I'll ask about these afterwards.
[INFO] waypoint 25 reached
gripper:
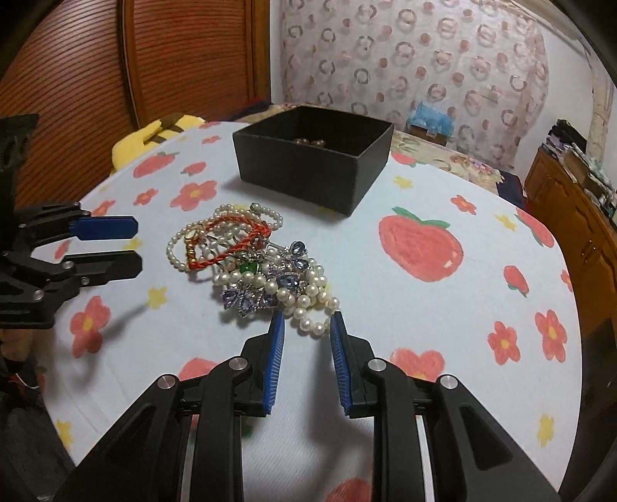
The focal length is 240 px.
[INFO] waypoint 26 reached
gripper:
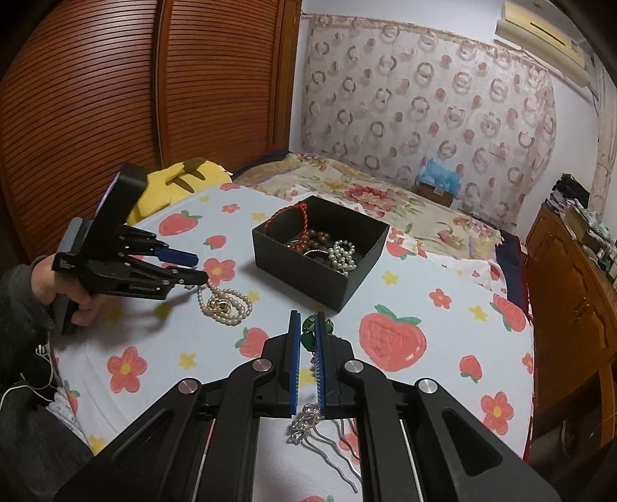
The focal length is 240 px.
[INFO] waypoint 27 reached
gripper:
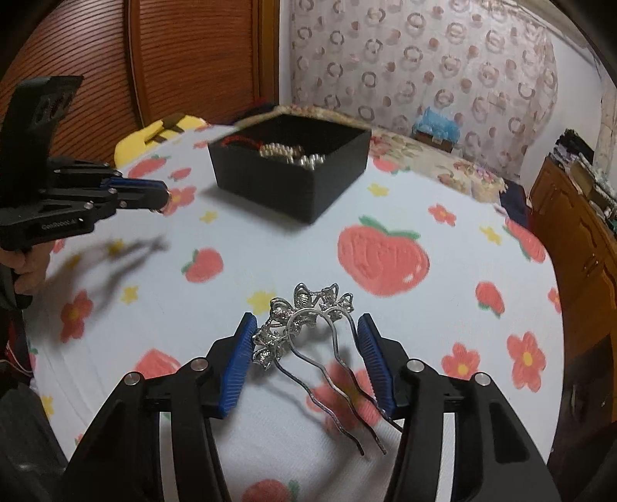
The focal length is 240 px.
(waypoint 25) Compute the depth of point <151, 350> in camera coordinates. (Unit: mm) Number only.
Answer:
121
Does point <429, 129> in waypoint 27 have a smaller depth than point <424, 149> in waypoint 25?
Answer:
No.
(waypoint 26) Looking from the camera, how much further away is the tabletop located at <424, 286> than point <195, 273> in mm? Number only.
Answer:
52
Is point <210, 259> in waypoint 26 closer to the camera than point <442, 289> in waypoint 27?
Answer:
No.
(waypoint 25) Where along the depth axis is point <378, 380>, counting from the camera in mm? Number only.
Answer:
70
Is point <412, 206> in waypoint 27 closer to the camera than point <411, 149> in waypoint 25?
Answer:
Yes.
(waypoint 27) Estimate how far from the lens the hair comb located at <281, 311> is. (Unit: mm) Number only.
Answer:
129
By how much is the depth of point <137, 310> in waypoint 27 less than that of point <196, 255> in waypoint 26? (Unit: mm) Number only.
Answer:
170
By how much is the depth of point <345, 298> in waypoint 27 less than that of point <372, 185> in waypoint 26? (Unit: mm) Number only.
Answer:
1150
